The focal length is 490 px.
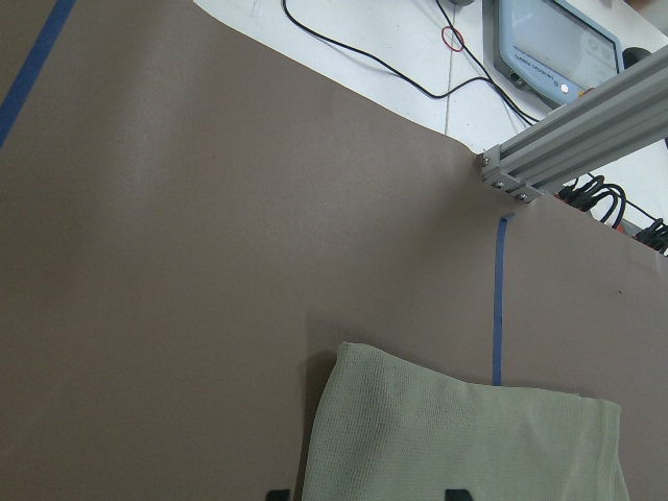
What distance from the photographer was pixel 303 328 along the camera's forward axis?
34.0 centimetres

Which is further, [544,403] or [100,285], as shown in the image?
[544,403]

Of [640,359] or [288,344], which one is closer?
[288,344]

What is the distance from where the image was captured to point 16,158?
0.282m

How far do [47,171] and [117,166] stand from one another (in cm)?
3.9

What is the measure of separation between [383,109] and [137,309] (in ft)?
0.901

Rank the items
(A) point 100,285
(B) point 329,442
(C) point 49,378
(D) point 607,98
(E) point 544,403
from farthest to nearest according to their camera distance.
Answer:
(E) point 544,403 → (D) point 607,98 → (B) point 329,442 → (A) point 100,285 → (C) point 49,378

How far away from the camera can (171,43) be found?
1.158ft

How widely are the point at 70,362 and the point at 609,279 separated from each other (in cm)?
52.6

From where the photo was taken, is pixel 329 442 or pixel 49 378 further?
pixel 329 442

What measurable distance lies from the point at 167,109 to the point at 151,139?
0.027 m

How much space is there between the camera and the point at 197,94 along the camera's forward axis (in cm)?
35.2

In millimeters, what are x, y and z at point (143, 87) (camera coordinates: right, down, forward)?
(-131, -114, 333)

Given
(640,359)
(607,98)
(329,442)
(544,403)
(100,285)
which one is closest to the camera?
(100,285)

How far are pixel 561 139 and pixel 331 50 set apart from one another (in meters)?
0.298

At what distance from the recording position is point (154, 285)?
300mm

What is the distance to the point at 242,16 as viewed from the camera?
0.525 metres

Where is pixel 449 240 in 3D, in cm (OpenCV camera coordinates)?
(10.2, -1.1, 43.3)

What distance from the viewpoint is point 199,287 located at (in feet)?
1.026

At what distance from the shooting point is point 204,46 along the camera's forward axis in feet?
1.199

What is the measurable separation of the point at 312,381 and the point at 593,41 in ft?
2.751

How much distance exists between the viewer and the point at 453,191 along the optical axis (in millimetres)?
453

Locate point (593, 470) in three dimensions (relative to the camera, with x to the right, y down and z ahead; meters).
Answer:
(0.234, 0.196, 0.436)
